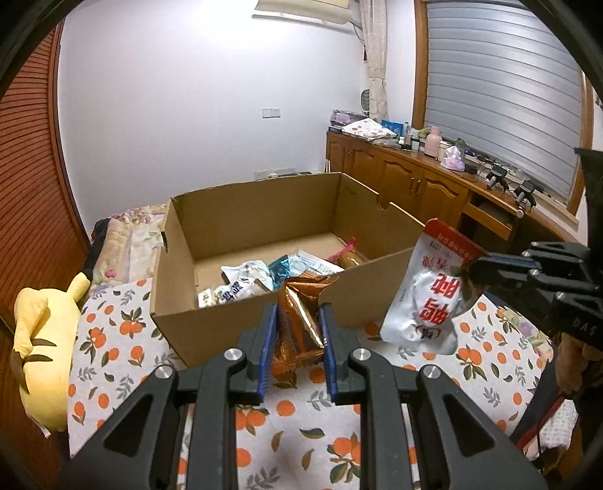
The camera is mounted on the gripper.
Prompt: Is the copper foil snack packet near (300, 320) more remote from the camera than the orange-print cloth near (113, 339)?
Response: No.

Prompt: depth check: the open cardboard box near (226, 328) vs pixel (262, 390), which is farther
Response: The open cardboard box near (226, 328).

Prompt: Give the depth of pixel (303, 75) relative to the camera. Give it in centimetres.
Response: 168.4 centimeters.

Prompt: What's the straight distance from the orange-print cloth near (113, 339) over to the open cardboard box near (226, 328)? Give it in centimetres.
Response: 22.4 centimeters.

Prompt: Which is closer to where the photo was taken from, pixel (124, 126) or pixel (303, 57)?
Response: Pixel (124, 126).

Prompt: Let me know how far beyond pixel (239, 388) pixel (236, 66) sits along the viewing direction. Give it in centimetres.
Response: 134.5 centimeters.

